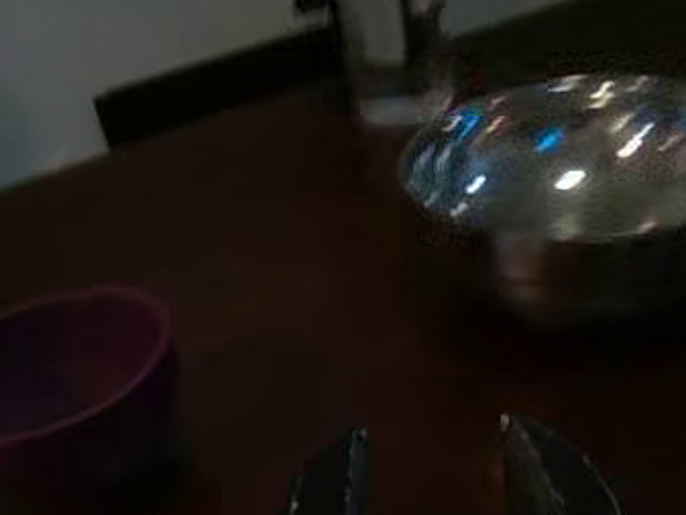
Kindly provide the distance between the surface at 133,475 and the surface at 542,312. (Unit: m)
0.18 m.
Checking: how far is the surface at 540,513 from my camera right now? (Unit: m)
0.09 m.
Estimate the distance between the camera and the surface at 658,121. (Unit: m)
0.41 m.
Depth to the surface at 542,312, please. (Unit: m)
0.35 m.
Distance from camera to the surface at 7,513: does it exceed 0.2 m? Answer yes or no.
Yes.
